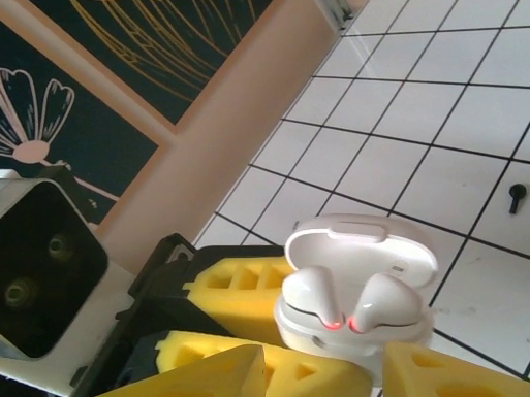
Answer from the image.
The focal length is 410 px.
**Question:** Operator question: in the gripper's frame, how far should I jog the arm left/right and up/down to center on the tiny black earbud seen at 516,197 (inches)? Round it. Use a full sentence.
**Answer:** The alignment correction needed for the tiny black earbud seen at 516,197 in the gripper frame is 8 in to the right and 4 in down.

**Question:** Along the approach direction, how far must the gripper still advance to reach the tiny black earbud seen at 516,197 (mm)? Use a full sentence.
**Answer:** The along-axis distance from the fingertips to the tiny black earbud seen at 516,197 works out to 299 mm.

